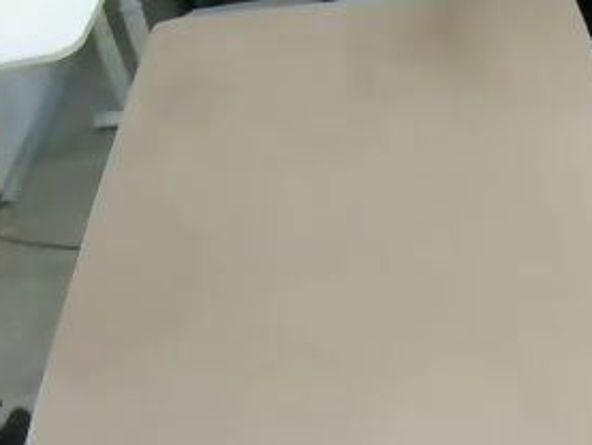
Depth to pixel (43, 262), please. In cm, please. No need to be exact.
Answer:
214 cm.
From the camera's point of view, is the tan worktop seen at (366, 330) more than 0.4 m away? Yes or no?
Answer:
Yes.
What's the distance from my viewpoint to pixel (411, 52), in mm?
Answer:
982 mm.
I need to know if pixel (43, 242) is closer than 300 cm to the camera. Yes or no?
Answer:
Yes.
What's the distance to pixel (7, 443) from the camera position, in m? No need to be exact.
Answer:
1.69 m.
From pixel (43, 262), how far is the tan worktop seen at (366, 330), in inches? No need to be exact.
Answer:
65 in.
